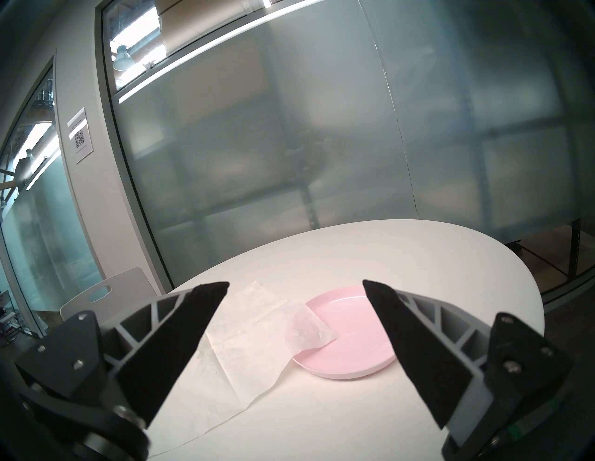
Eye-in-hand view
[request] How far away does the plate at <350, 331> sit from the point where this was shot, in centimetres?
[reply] approx. 31.5cm
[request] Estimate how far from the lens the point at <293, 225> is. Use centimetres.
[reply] approx. 105.7cm
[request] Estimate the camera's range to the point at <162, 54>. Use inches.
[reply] approx. 39.5in
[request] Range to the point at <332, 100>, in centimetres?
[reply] approx. 88.1cm
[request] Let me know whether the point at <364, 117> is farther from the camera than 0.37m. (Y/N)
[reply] Y
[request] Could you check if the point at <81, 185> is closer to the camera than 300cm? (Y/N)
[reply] Y
